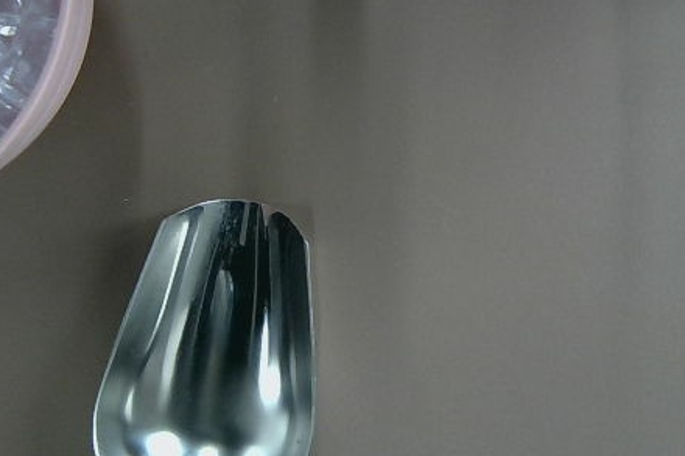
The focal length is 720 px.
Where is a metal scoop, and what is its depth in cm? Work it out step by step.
Location: (204, 406)
Opposite edges: (103, 378), (313, 378)
Size in the image = 313 - 103 = 210 px
Actual size ~ 9.4 cm
Depth = focal length * actual size / size in the image = 720 * 9.4 / 210 = 32.2 cm
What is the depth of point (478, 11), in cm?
35.0
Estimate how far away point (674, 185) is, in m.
0.353
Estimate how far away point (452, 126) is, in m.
0.352
